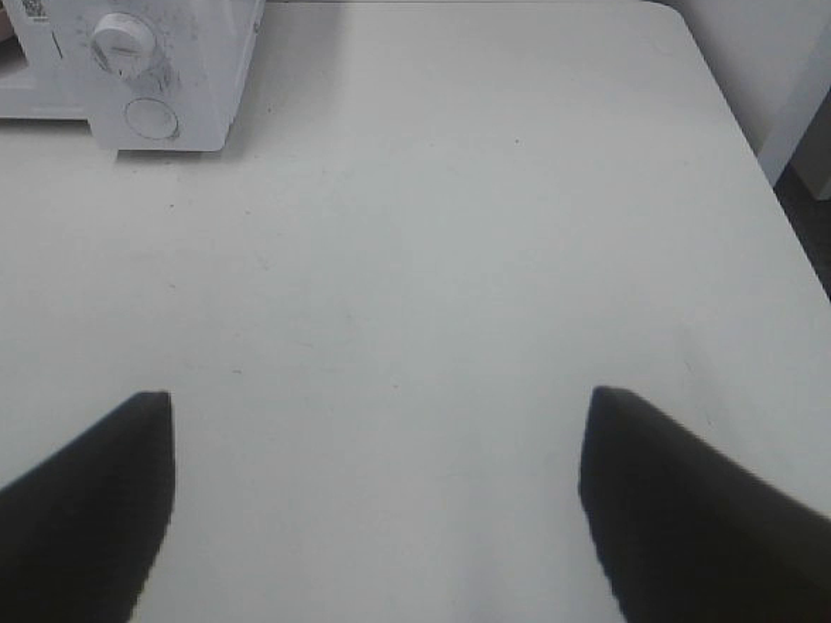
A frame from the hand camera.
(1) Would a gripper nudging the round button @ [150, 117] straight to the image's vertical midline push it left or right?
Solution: right
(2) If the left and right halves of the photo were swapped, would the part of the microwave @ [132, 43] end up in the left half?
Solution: no
